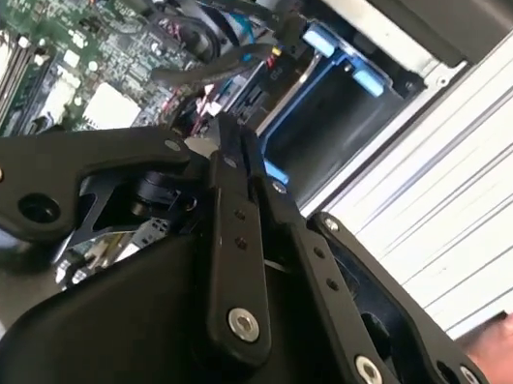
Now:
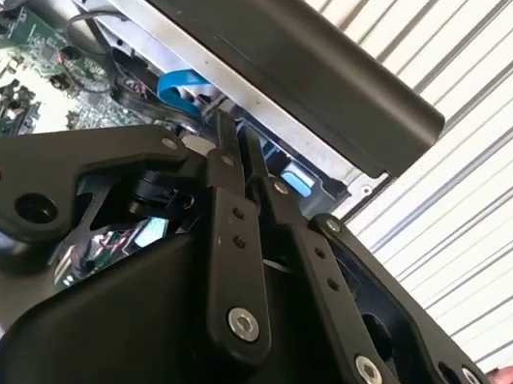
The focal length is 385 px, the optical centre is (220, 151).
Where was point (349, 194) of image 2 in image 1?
[425, 87]
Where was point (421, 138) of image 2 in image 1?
[502, 24]
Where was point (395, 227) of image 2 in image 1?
[424, 166]
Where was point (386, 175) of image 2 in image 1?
[464, 63]
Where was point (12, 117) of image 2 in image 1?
[39, 63]
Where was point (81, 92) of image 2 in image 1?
[111, 35]
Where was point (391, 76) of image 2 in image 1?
out of view
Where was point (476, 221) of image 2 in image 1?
[505, 156]
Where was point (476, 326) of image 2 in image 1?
[500, 261]
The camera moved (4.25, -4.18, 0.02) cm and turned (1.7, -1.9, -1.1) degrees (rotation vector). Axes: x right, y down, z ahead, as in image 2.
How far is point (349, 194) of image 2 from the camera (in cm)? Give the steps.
In image 1: (425, 87)
Lens distortion: small
With the camera's turn undone = (425, 87) rotated by (-1.7, 1.9, 1.1) degrees = (442, 102)
Shift in x = 442 - 349 = 93 px
Pixels from centre = 442 - 220 = 222 px
Depth = (focal length × move right - pixels from centre × move ahead) / shift = (385 × 4.25 - 222 × 0.02) / 93 = (1636.25 - 4.44) / 93 = 1631.81 / 93 = 17.5 cm
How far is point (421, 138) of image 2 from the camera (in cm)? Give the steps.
In image 1: (502, 24)
Lens distortion: small
With the camera's turn undone = (502, 24) rotated by (-1.7, 1.9, 1.1) degrees = (522, 39)
Shift in x = 522 - 421 = 101 px
Pixels from centre = 522 - 220 = 302 px
Depth = (focal length × move right - pixels from centre × move ahead) / shift = (385 × 4.25 - 302 × 0.02) / 101 = (1636.25 - 6.04) / 101 = 1630.21 / 101 = 16.1 cm
